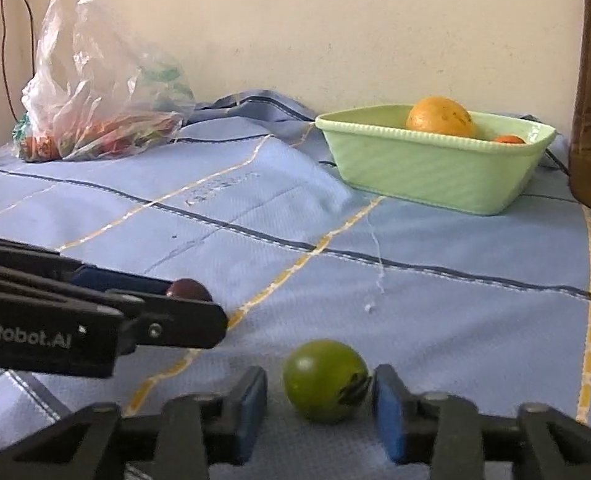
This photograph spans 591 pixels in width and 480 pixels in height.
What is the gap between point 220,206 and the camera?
343 millimetres

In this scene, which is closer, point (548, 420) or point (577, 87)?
point (548, 420)

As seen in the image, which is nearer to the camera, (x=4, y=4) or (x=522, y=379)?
(x=522, y=379)

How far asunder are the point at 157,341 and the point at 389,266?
0.465 feet

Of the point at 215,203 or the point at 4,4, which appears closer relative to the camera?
the point at 215,203

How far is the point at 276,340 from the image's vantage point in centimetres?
19.7

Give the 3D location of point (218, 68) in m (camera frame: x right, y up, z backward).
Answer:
(-0.103, 0.230, -0.584)

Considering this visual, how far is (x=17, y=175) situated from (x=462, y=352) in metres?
0.535

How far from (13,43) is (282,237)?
0.791 meters

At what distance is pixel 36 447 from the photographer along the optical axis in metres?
0.068

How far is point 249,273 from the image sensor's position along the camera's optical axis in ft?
0.823

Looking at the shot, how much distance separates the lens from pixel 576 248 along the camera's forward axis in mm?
253

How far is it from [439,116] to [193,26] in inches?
14.47

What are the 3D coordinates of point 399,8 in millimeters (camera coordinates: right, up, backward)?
(108, 251, -445)

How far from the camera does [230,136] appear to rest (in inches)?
20.51

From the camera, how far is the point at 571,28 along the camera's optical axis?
1.199 ft

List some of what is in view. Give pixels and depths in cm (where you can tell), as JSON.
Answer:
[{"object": "pale green basket", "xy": [427, 169], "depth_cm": 30.7}, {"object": "clear plastic bag", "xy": [105, 82]}, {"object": "green round fruit", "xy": [325, 379], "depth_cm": 13.0}]

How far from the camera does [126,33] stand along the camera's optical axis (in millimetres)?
501
